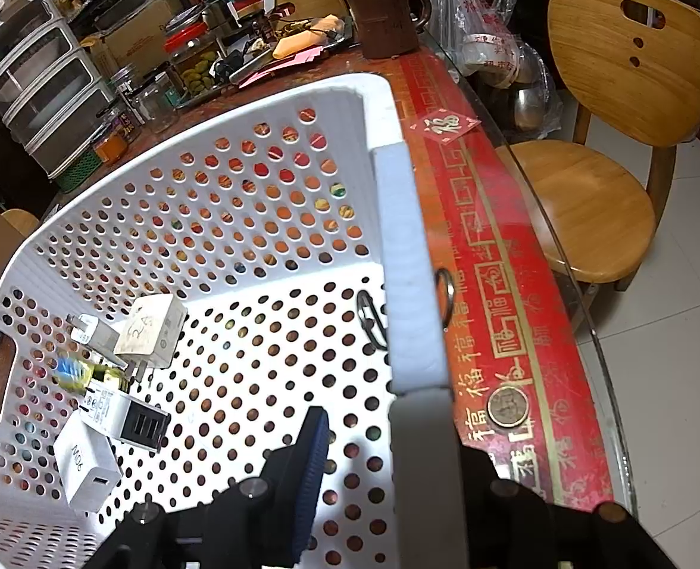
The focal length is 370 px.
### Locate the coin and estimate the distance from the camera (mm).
x=508, y=404, 175 mm

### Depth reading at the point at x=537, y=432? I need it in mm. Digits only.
161

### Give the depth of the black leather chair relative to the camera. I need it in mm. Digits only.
not in the image

